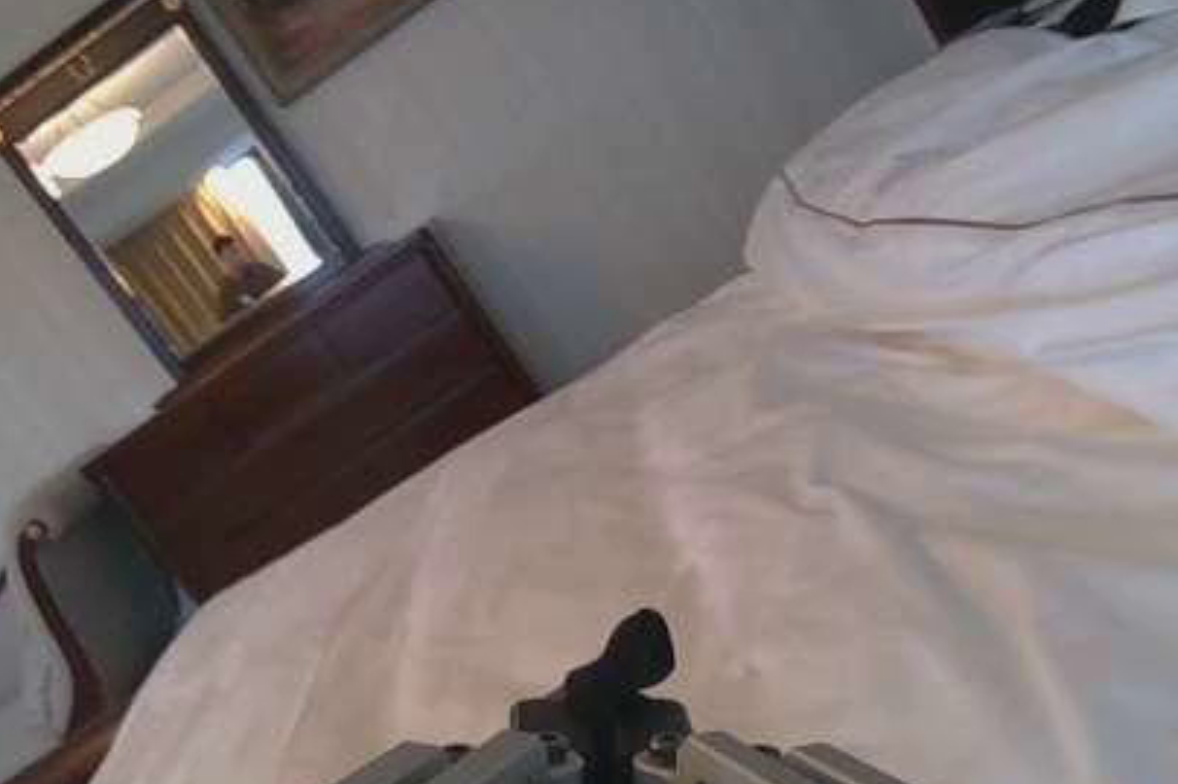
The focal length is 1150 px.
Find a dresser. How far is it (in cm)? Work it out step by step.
Pixel: (380, 368)
Edge pixels: (134, 520), (478, 305)
Apparent span = sqrt((478 - 134)**2 + (520 - 305)**2) = 406 px
Real span ~ 111.9 cm
Depth = focal length * real span / apparent span = 1150 * 111.9 / 406 = 317.0 cm
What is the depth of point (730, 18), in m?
3.353
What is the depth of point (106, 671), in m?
3.040
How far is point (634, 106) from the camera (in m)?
3.399
